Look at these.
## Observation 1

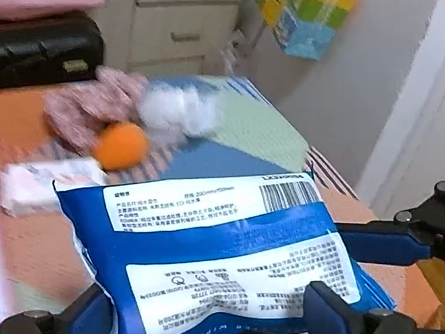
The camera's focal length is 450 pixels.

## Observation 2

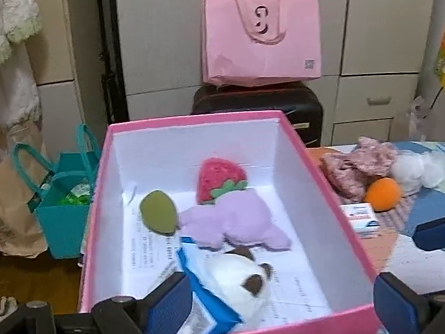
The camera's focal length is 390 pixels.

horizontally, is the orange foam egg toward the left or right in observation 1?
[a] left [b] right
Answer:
[a] left
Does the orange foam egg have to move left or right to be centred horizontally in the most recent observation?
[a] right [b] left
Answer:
[b] left
